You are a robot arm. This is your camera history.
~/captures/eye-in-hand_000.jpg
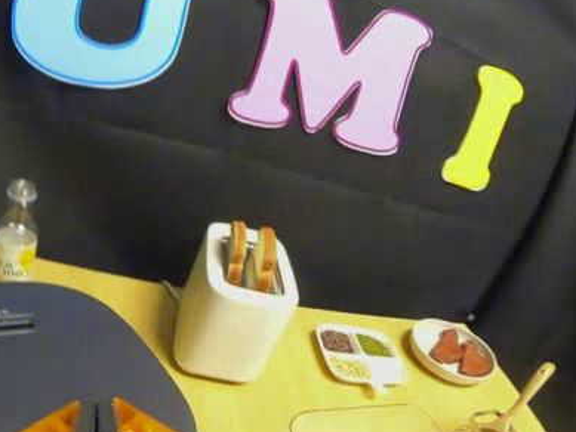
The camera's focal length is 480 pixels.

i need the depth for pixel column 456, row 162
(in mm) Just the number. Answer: 926
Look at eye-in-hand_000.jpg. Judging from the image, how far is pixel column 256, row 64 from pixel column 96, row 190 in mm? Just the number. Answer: 358
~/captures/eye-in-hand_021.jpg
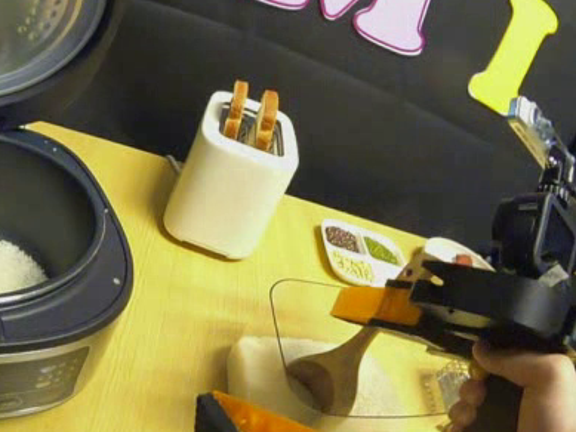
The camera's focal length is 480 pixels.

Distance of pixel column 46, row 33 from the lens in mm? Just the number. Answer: 309
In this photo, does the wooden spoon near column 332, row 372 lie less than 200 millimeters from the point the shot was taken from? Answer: no
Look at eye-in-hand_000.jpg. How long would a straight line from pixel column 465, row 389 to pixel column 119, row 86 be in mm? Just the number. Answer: 848
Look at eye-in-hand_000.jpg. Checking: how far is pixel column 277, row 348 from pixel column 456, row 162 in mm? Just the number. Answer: 536
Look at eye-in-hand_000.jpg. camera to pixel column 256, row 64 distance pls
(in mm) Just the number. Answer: 740
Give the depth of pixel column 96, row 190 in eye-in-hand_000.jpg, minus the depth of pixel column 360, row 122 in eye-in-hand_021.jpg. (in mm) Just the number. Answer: -119
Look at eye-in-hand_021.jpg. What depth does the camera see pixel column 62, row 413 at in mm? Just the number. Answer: 322
